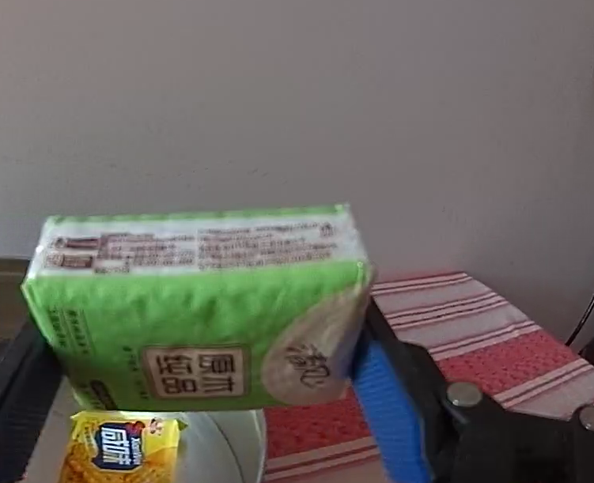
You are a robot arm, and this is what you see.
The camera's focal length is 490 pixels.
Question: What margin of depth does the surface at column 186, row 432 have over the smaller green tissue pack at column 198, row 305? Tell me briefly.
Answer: 15.9 centimeters, approximately.

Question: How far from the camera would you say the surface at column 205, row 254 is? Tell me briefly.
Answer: Roughly 8.8 centimeters.

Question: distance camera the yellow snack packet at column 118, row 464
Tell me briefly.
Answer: Roughly 19.0 centimeters.

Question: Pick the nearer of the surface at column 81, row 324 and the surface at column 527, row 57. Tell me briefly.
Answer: The surface at column 81, row 324 sits closer.

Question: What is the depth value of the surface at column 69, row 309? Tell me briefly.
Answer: 8.2 centimeters, roughly.

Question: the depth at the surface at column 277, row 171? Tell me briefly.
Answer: It's about 36.7 centimeters away.

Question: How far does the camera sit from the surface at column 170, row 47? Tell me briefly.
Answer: Maybe 29.9 centimeters.

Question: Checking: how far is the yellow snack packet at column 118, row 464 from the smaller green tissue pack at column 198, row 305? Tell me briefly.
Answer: My estimate is 15.0 centimeters.

